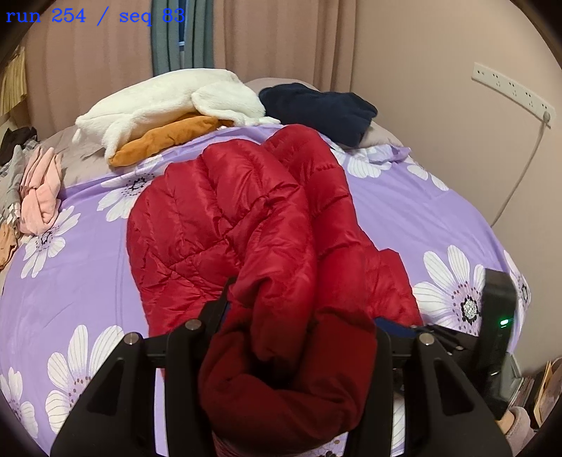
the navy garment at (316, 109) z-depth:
59.4 centimeters
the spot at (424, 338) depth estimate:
6.3 centimeters
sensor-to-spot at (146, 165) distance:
49.5 centimeters
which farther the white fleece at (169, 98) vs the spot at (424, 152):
The spot at (424, 152)
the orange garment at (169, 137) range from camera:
49.6 centimeters
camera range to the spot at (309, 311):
7.5 centimeters
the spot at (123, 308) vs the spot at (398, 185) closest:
The spot at (123, 308)
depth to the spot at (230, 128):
54.8 centimeters
